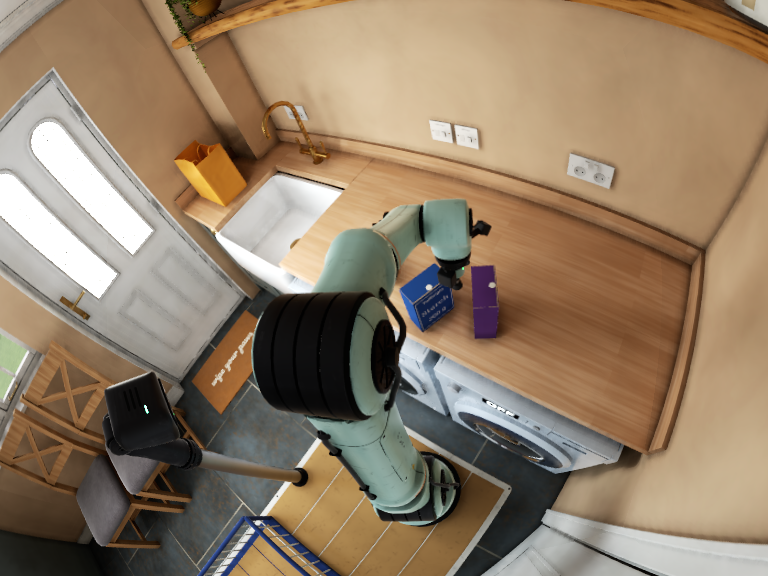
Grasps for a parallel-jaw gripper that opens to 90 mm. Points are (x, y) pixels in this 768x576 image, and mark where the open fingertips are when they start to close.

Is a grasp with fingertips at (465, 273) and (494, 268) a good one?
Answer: No

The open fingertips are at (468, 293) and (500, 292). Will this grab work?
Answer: Yes

